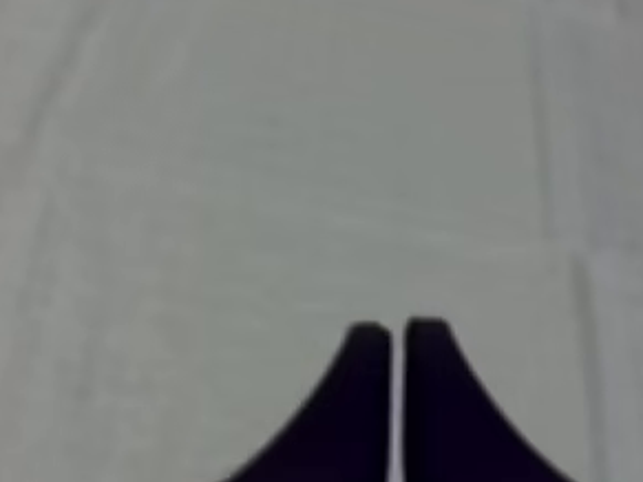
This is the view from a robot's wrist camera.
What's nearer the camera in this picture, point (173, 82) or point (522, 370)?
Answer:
Point (522, 370).
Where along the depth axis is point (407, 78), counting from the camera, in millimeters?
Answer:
401 mm.
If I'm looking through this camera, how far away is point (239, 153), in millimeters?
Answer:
359 mm.
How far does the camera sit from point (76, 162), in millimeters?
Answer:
345 mm.
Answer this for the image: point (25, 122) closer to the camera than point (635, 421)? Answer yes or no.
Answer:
No.
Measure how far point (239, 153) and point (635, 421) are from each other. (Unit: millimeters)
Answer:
192 mm.
